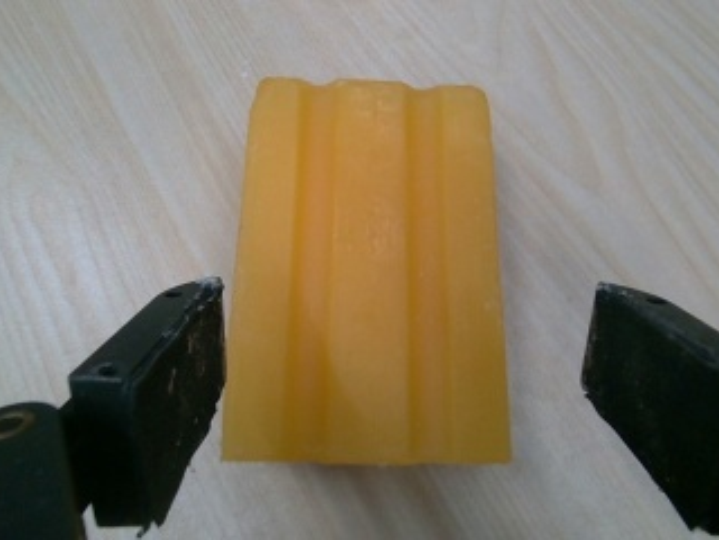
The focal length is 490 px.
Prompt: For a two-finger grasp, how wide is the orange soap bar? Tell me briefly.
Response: 70 mm, roughly.

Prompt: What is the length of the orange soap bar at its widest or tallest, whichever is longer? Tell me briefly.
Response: Around 106 mm, longest side.

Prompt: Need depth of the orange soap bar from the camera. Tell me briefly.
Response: Its depth is about 125 mm.

